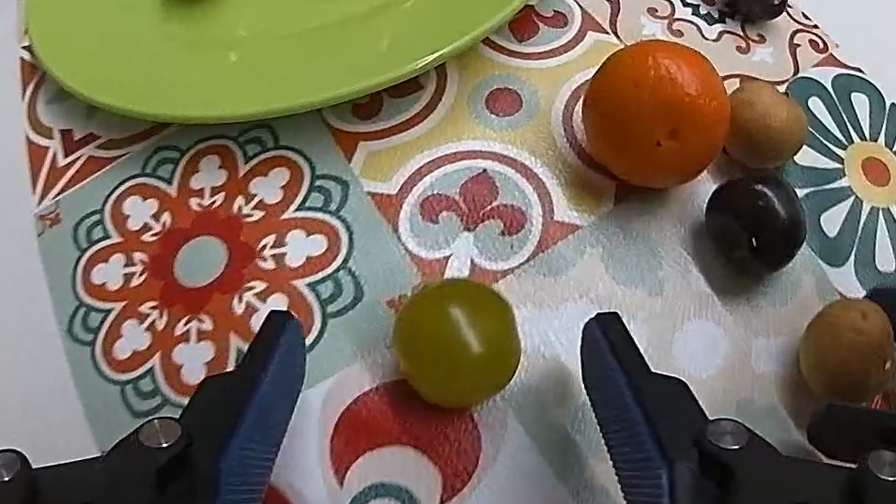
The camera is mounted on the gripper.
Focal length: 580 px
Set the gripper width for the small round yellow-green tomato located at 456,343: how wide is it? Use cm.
2.7 cm

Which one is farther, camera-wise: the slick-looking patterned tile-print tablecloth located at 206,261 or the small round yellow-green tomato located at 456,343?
the slick-looking patterned tile-print tablecloth

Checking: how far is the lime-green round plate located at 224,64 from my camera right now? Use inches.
6.5 in

